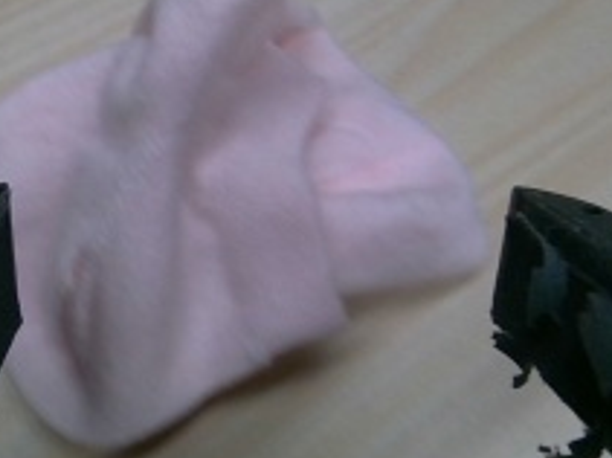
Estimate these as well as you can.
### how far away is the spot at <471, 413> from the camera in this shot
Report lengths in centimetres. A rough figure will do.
14 centimeters

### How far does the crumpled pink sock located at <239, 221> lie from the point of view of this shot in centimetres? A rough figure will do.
12 centimeters

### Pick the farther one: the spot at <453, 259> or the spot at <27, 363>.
the spot at <453, 259>

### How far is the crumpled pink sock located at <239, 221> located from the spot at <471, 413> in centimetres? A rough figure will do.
6 centimeters

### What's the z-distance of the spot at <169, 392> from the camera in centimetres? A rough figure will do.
12 centimeters

